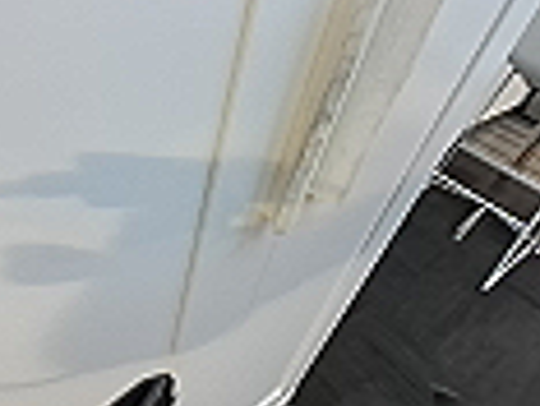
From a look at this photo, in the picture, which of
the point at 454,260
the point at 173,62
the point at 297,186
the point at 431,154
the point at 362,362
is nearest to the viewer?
the point at 173,62

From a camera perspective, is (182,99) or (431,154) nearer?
(182,99)

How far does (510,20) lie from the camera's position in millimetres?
522

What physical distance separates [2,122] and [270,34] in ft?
0.51

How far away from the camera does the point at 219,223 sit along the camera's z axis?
340 mm

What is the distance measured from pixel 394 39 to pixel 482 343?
152.5cm

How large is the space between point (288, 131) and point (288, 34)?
0.270ft

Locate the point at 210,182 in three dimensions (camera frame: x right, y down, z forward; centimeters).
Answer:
(-4.3, -1.5, 29.4)

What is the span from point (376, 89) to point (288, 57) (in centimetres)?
10.2

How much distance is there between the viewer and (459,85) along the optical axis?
21.65 inches

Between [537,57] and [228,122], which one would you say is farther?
[537,57]

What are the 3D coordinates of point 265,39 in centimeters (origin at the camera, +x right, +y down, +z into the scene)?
(-0.3, -9.6, 24.7)

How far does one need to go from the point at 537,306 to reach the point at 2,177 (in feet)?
6.71

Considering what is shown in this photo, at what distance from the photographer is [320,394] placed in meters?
1.23

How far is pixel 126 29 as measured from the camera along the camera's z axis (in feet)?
0.60

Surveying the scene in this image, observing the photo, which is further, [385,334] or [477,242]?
[477,242]

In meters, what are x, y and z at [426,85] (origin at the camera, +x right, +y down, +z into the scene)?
(0.171, -0.129, 0.484)

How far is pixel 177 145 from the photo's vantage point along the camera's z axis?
25.1cm

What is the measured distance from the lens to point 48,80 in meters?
0.17

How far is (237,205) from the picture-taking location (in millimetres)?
342

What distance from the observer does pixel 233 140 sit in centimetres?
28.3

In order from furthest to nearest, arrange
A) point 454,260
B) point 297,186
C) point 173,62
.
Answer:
point 454,260, point 297,186, point 173,62

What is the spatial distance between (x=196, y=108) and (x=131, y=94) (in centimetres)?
4.5
